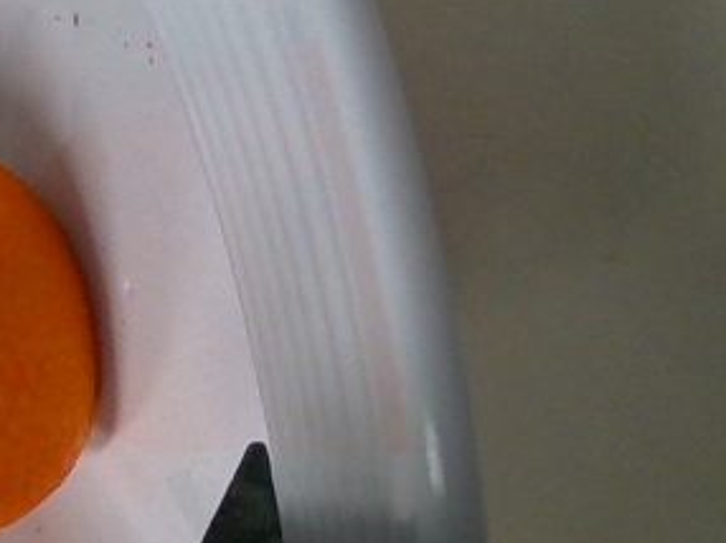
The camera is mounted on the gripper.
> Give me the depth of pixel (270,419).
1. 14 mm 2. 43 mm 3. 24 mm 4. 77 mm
4
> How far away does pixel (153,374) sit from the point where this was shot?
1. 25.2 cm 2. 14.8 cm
2
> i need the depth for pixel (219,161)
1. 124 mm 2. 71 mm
2
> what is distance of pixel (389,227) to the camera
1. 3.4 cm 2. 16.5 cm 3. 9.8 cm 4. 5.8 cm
4
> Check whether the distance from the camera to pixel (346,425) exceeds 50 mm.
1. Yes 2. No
1
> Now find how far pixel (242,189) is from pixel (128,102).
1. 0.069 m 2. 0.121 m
1
